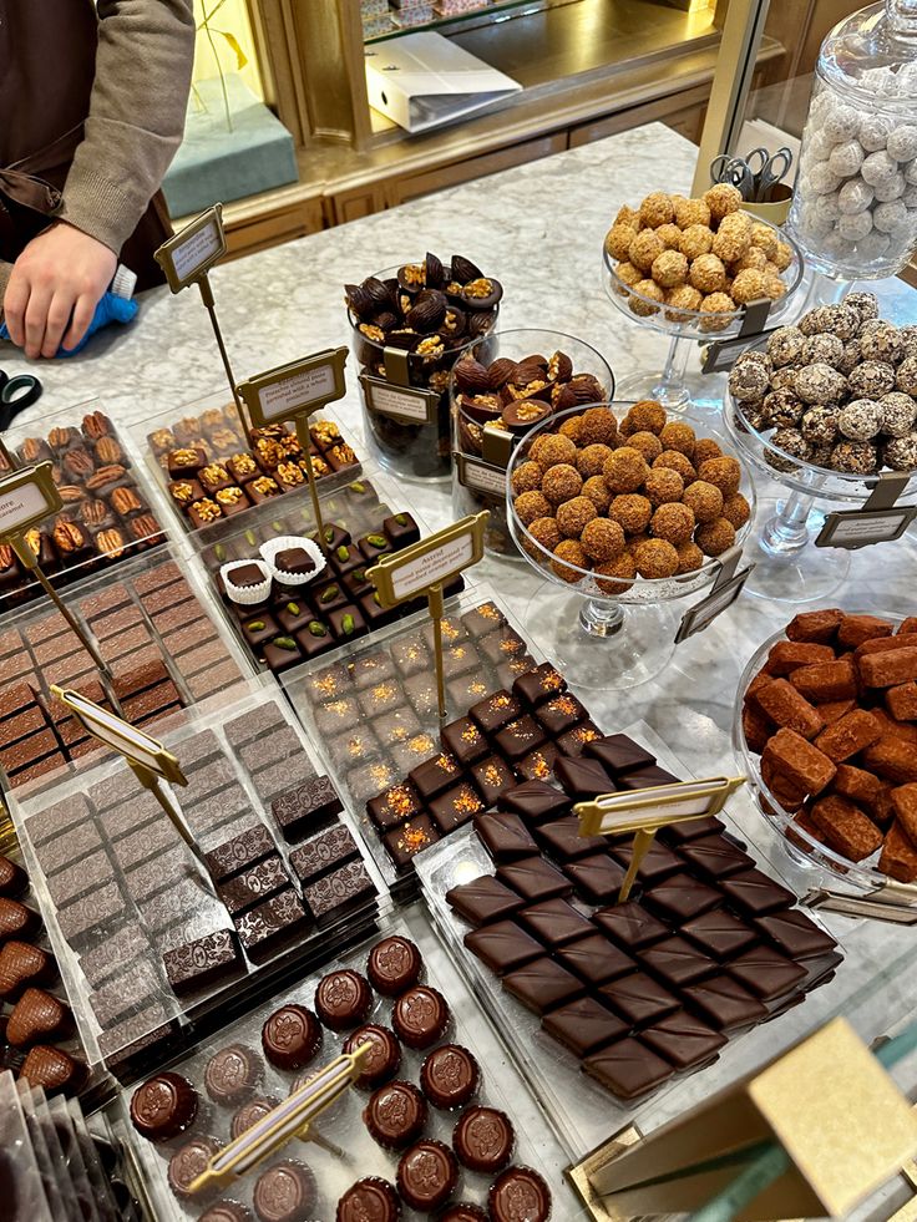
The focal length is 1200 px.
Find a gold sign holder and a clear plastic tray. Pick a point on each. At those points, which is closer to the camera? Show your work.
Gold sign holder: at (193, 270), depth ≈ 85.0 cm
Clear plastic tray: at (160, 878), depth ≈ 69.6 cm
Comparison: 69.6 < 85.0
Closer: clear plastic tray
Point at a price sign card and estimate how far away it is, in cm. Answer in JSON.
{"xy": [295, 388], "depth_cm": 77.6}
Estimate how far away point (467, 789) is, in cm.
72.4
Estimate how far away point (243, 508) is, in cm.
87.3
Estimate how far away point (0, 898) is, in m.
0.68
